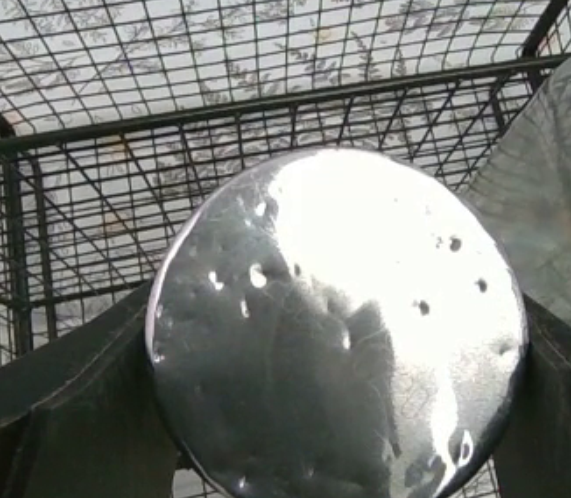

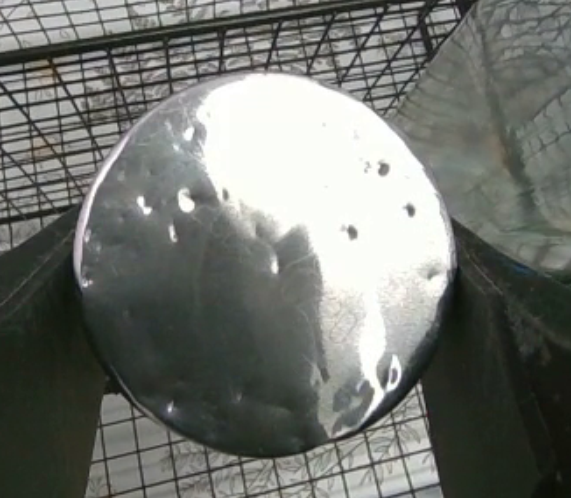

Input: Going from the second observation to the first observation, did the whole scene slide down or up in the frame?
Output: Down
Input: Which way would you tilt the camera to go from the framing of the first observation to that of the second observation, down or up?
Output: Down
